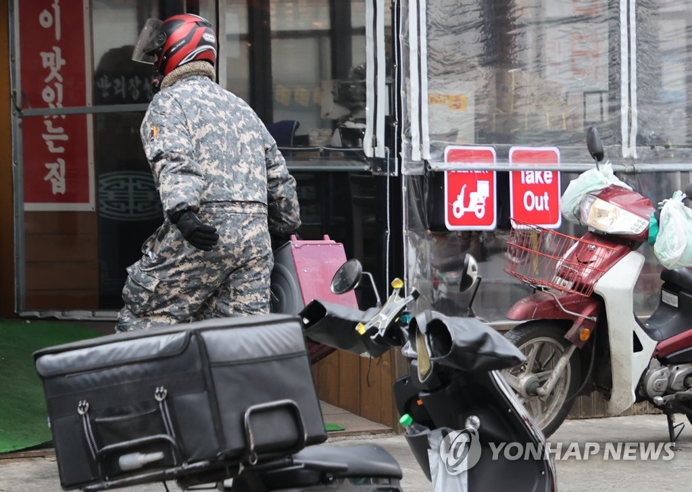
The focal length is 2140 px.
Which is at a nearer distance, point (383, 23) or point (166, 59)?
point (166, 59)

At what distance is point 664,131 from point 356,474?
7.67m

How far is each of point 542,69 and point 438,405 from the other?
6836mm

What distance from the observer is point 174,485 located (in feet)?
30.4

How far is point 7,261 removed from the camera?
15.8 metres

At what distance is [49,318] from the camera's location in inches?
581

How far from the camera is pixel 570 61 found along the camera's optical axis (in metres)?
12.1

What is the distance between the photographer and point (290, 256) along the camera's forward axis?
9.20m

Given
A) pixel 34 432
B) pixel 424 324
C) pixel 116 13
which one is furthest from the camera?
pixel 116 13

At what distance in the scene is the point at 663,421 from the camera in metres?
12.6

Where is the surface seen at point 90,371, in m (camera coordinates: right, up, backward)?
(-0.57, -0.28, -4.79)

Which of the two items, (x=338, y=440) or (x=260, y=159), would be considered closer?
(x=260, y=159)

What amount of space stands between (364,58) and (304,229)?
1093 millimetres

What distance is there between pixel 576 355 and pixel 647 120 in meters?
2.43

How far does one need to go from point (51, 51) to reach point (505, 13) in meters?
4.09

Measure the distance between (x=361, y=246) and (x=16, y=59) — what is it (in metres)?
3.93

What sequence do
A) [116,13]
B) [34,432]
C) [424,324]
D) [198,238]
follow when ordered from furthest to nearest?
[116,13] > [34,432] > [198,238] > [424,324]

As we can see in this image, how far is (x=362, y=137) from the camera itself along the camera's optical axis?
1177 cm

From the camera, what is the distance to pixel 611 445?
11.2 m

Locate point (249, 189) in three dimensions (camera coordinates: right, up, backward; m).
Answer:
(-0.39, 0.23, -8.76)

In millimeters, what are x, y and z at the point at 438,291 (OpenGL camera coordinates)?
(498, -246, -11562)

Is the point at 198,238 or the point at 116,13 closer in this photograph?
the point at 198,238

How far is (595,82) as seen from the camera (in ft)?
40.2
